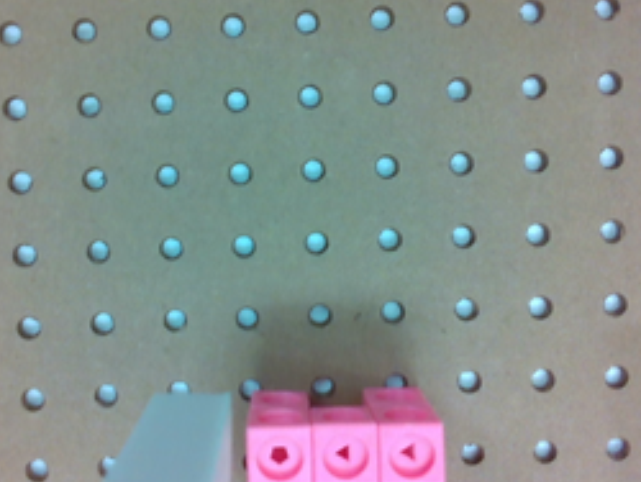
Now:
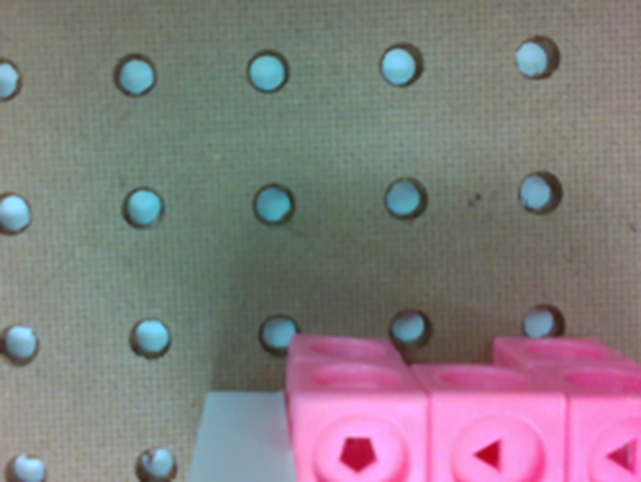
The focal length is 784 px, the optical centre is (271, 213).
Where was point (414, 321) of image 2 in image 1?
[325, 382]
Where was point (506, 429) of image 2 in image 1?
[350, 440]
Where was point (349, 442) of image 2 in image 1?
[275, 449]
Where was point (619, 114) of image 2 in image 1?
[434, 270]
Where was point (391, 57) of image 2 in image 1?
[311, 237]
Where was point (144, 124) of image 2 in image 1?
[176, 275]
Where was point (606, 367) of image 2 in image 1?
[411, 412]
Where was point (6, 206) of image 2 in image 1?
[99, 318]
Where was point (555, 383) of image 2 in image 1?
[377, 416]
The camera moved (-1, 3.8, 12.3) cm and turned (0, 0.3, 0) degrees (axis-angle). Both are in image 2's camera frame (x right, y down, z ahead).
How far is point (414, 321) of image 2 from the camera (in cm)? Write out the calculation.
In image 1: (325, 382)
Lens distortion: small
Without the rotation = (325, 382) rotated by (0, -0.3, 0) degrees = (321, 382)
Disparity in x = 321 - 414 = -93 px
Pixels from centre = 321 - 271 = 50 px
Depth = (focal length * move right - pixels from centre * move ahead) / disparity = (784 * (-1) - 50 * 12.3) / (-93) = (-784 - 615) / (-93) = -1399 / (-93) = 15.0 cm
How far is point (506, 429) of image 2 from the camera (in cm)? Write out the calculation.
In image 1: (350, 440)
Lens distortion: small
Without the rotation = (350, 440) rotated by (0, -0.3, 0) degrees = (346, 440)
Disparity in x = 346 - 506 = -160 px
Pixels from centre = 346 - 271 = 75 px
Depth = (focal length * move right - pixels from centre * move ahead) / disparity = (784 * (-1) - 75 * 12.3) / (-160) = (-784 - 922.5) / (-160) = -1706.5 / (-160) = 10.7 cm
